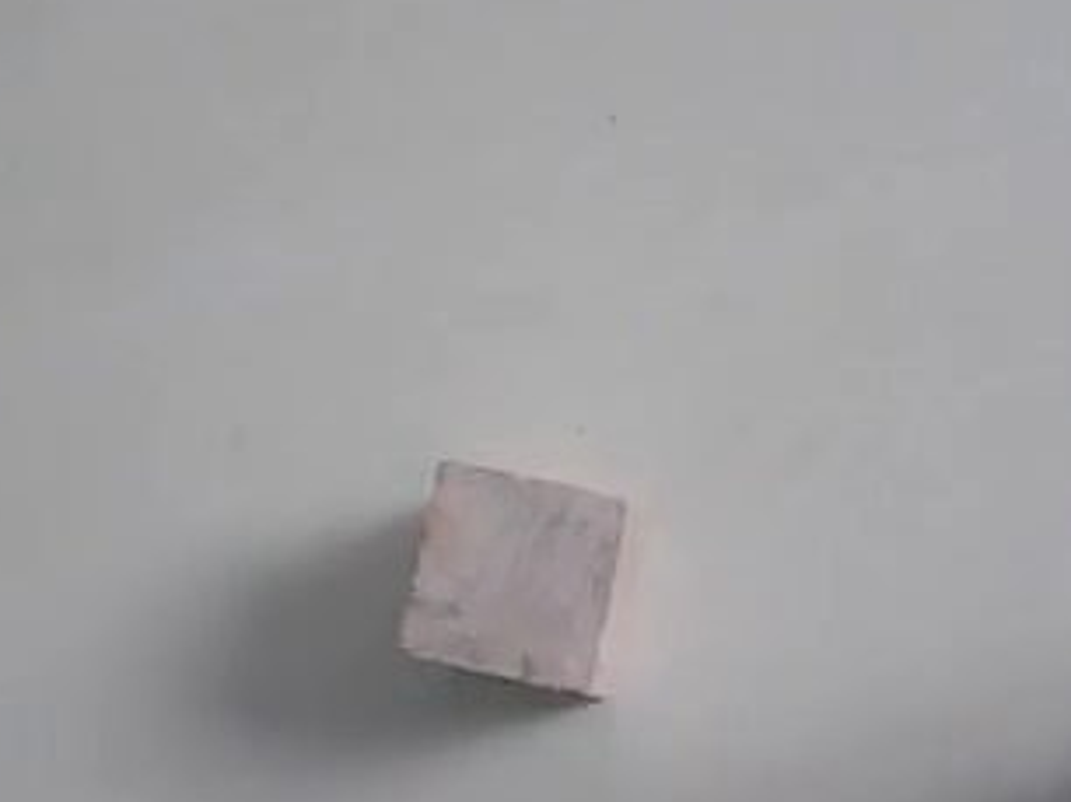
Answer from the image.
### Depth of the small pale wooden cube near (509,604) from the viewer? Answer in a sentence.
In this image, the depth of the small pale wooden cube near (509,604) is roughly 0.325 metres.

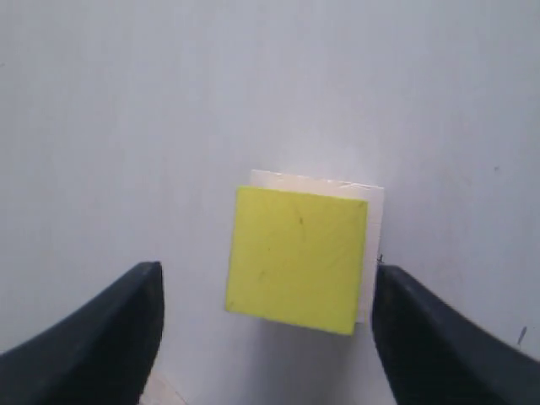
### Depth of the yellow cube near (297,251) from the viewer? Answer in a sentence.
In this image, the depth of the yellow cube near (297,251) is roughly 0.187 metres.

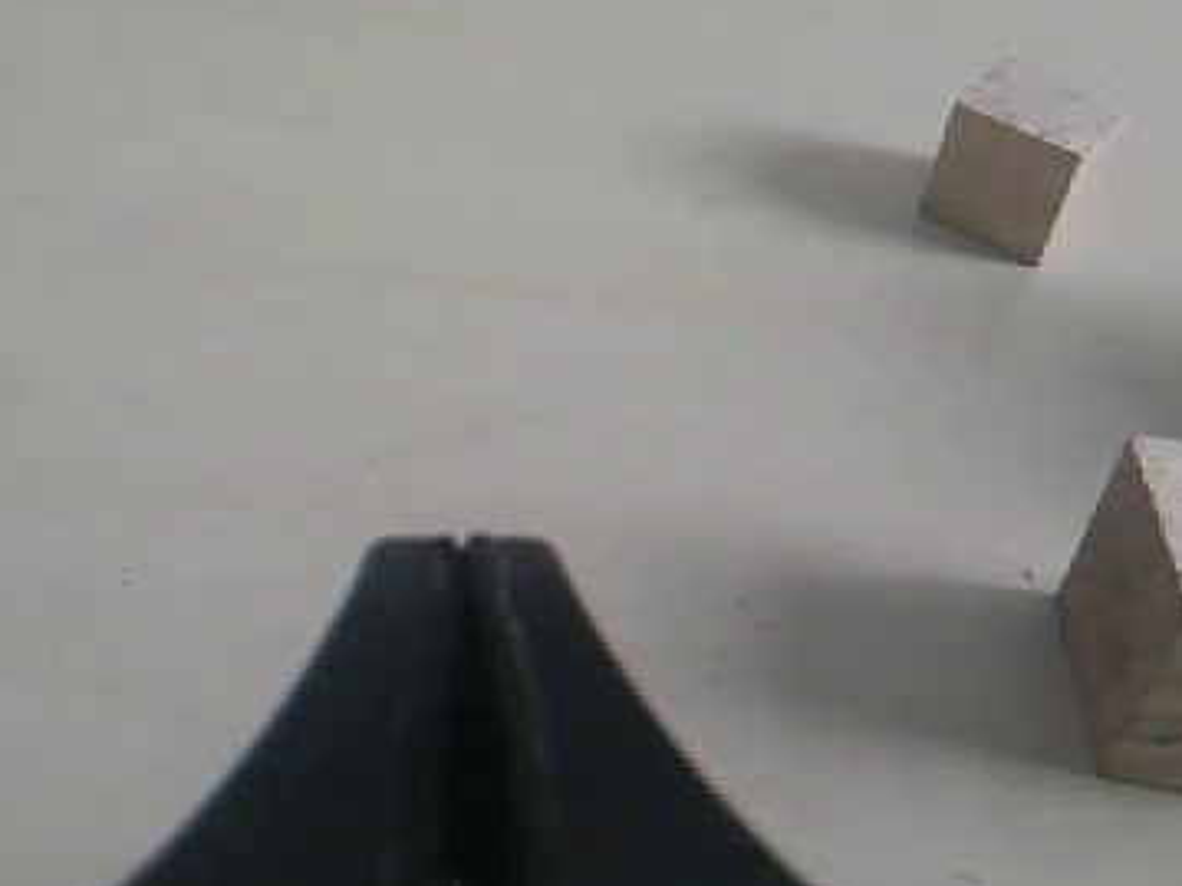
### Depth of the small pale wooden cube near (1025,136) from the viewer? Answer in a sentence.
In this image, the depth of the small pale wooden cube near (1025,136) is roughly 0.460 metres.

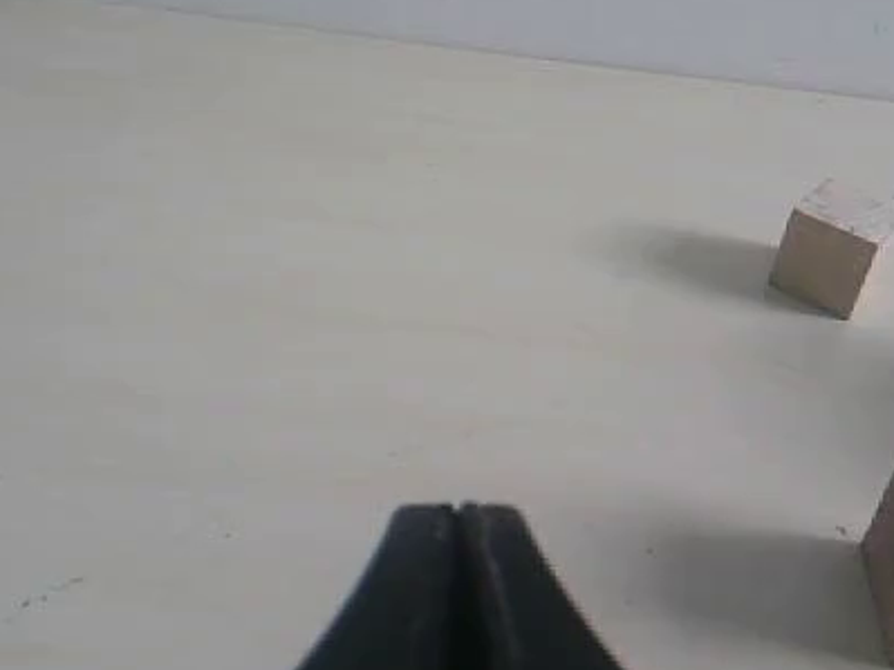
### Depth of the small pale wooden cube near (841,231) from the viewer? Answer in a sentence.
In this image, the depth of the small pale wooden cube near (841,231) is roughly 0.460 metres.

